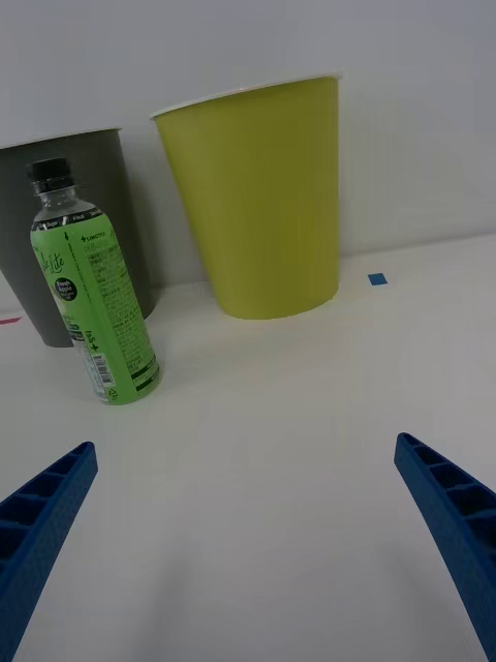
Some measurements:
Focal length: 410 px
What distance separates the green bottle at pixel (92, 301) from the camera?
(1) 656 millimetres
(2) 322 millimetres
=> 2
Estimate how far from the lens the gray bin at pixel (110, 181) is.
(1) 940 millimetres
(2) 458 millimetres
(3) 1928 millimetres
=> 2
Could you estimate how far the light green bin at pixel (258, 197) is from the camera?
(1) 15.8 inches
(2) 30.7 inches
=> 1
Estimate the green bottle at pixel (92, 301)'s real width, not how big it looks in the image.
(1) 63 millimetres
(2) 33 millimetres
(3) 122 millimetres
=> 1
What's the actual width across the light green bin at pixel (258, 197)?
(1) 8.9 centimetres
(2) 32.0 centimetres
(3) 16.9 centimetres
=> 3
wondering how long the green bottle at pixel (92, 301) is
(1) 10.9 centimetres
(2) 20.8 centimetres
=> 2
